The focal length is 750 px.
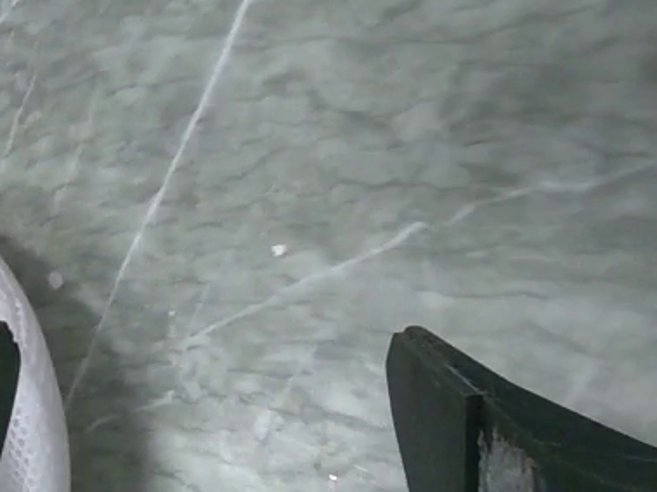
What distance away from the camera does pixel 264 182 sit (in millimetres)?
239

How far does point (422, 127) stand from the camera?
0.715 feet

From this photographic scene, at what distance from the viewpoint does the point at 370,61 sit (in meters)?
0.223

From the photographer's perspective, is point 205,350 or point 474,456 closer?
point 474,456

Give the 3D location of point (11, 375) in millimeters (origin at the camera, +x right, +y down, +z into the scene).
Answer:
(-61, 25, 138)

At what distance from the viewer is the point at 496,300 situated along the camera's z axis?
21.3 centimetres

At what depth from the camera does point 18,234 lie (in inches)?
11.22

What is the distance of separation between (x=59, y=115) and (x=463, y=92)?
0.150 meters

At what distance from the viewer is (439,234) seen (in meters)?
0.218

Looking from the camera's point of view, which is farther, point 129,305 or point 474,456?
point 129,305

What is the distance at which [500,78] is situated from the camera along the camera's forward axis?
0.209 metres

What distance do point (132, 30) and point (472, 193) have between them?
131 mm

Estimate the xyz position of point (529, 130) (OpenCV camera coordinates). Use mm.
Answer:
(52, -30, 207)

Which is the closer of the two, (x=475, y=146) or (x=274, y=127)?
(x=475, y=146)

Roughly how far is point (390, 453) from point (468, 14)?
0.127m

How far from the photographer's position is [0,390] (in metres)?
0.131

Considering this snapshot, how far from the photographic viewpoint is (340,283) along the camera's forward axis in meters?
0.231

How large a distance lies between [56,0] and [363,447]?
0.193m

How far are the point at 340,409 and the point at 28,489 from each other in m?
0.103

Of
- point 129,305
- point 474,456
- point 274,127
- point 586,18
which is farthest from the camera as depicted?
point 129,305

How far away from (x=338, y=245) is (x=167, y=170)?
2.68 inches

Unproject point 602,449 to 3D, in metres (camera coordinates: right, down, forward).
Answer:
(0.029, 0.022, 0.086)

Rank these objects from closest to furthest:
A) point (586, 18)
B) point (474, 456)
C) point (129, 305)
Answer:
point (474, 456), point (586, 18), point (129, 305)
